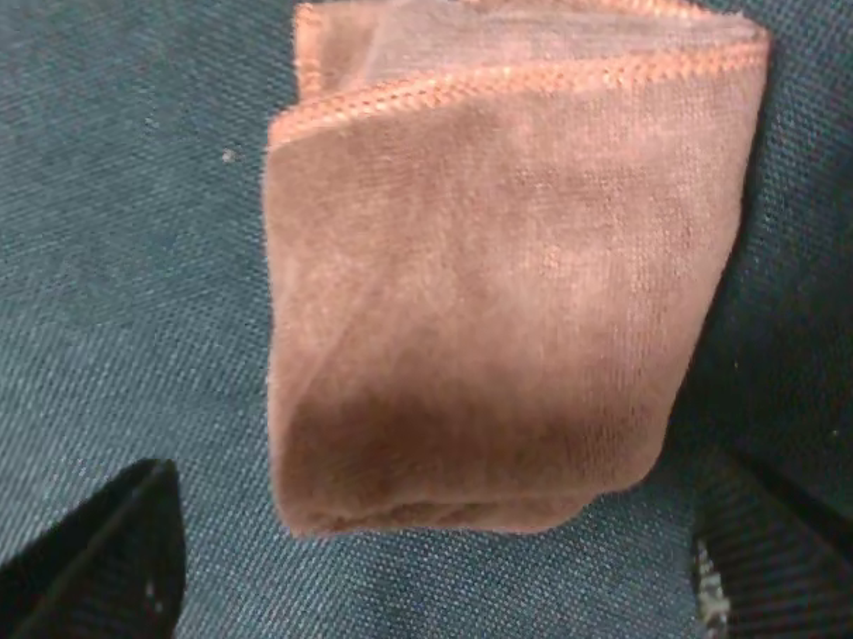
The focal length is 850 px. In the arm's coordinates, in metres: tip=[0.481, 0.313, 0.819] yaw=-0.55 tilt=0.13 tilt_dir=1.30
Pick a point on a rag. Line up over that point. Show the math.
Rag: at (503, 273)
Where the gripper would land: (436, 421)
Offset right in the picture ≈ 0.013 m
Offset up in the picture ≈ 0.025 m
Picture right, in the arm's axes = (cos(yaw), sin(yaw)) = (cos(-0.55), sin(-0.55)) = (0.853, -0.523)
Picture up, in the arm's axes = (-sin(yaw), cos(yaw)) = (0.523, 0.853)
Move = offset right × picture right + offset up × picture up = 0.013 × (0.853, -0.523) + 0.025 × (0.523, 0.853) = (0.024, 0.015) m
Target = tip + move = (0.481, 0.313) + (0.024, 0.015) = (0.505, 0.328) m
Length of the move = √(0.024² + 0.015²) = 0.028 m
Already lined up (within 0.02 m)? 0.028 ≥ 0.02, so no
